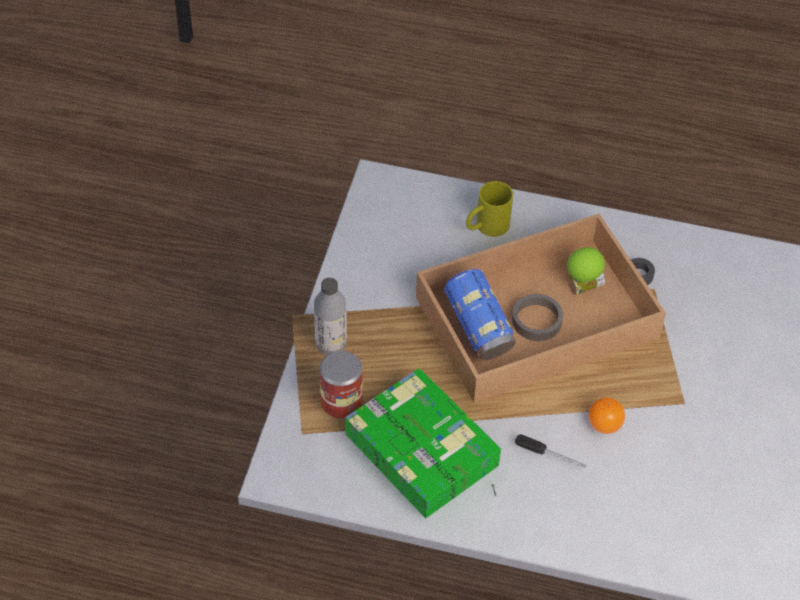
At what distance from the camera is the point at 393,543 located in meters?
3.477

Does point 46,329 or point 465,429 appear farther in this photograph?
point 46,329

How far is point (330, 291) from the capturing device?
2.701m

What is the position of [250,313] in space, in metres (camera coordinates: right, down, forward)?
(-0.373, 0.034, 3.867)

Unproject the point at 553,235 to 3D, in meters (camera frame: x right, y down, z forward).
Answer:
(0.291, -0.122, 2.935)

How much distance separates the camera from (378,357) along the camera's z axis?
282.8 cm

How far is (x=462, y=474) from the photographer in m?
2.612

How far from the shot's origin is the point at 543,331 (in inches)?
111.75

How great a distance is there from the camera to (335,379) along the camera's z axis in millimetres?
2662

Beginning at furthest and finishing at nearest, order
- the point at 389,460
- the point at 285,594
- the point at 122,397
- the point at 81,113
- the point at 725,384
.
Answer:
the point at 81,113 > the point at 122,397 > the point at 285,594 > the point at 725,384 > the point at 389,460

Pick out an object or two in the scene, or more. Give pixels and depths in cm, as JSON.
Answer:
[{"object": "can", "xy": [340, 383], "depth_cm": 265.9}]

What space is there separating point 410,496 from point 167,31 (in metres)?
2.281

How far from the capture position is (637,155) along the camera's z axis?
422.6 centimetres

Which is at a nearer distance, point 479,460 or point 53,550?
point 479,460

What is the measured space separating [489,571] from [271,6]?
194.0 centimetres

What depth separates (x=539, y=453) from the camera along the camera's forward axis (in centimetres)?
269.8

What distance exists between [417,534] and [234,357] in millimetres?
1280

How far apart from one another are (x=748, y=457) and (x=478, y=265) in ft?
1.992
